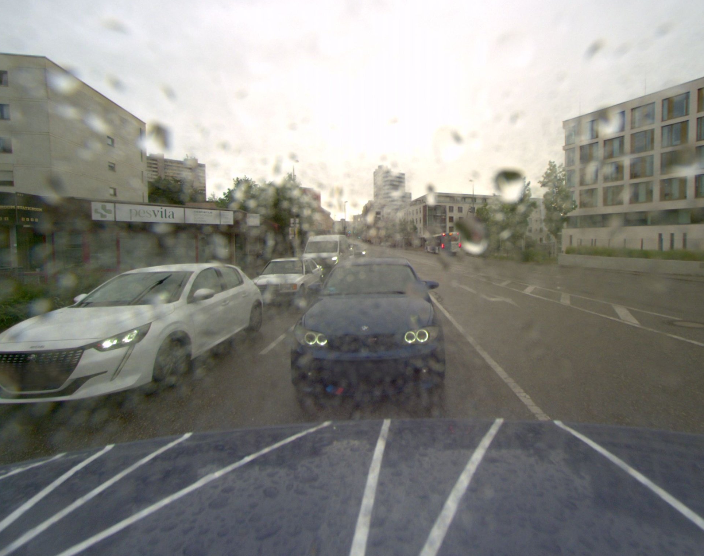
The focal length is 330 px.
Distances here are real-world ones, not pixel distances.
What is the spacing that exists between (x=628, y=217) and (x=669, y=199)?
4763 mm

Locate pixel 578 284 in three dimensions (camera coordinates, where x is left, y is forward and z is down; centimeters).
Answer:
(-923, 1254, 28)

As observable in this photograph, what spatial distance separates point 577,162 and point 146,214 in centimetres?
5337

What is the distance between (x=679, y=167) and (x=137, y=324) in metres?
54.2

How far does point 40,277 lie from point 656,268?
28.8 metres

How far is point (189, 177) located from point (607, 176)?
7983 cm

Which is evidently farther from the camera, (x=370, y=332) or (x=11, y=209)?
(x=11, y=209)

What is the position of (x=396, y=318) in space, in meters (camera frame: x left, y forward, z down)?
(-0.55, 3.89, 0.46)

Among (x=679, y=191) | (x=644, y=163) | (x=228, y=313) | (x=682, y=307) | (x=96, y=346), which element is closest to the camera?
(x=96, y=346)

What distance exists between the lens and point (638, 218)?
3917cm

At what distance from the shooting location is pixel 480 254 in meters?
36.5

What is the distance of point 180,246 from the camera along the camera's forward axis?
20021 mm

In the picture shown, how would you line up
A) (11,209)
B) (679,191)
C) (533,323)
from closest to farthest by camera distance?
1. (533,323)
2. (11,209)
3. (679,191)

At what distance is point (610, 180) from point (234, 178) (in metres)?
51.7

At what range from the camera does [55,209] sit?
15.5m

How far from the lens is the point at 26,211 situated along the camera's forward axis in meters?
12.0

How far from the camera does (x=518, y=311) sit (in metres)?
8.01

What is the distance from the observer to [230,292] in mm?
6303

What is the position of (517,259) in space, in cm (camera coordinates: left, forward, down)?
(-1470, 2772, -165)

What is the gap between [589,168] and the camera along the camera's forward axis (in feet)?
144

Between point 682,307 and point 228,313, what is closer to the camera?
point 228,313

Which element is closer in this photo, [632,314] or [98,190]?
[632,314]

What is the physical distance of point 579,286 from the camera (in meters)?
11.7
